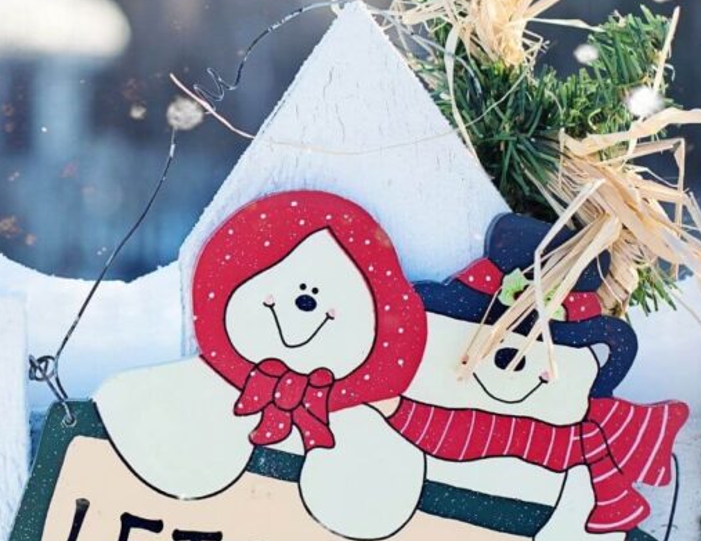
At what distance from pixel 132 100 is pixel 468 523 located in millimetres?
2237

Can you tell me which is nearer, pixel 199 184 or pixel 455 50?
pixel 455 50

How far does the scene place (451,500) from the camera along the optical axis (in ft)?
2.35

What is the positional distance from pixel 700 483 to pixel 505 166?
25 cm

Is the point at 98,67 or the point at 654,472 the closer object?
the point at 654,472

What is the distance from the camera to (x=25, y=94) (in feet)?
9.10

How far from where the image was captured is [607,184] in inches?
27.6

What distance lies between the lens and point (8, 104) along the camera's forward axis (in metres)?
2.77

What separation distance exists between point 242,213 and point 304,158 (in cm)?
6

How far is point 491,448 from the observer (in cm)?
71

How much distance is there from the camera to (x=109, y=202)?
9.31ft

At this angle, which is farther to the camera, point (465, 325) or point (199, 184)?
point (199, 184)

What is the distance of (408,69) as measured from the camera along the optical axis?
2.38ft

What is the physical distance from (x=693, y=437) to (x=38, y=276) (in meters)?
0.46

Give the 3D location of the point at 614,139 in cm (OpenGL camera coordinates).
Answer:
(16, 8, -70)

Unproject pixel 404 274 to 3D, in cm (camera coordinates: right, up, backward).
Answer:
(3, 0, -72)

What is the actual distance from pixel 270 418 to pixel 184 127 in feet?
7.19

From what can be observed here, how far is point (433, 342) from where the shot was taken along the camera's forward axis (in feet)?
2.31

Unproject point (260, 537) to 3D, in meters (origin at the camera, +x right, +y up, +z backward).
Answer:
(-0.06, -0.17, -0.71)

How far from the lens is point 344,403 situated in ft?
2.31

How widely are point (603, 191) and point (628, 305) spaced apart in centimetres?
8
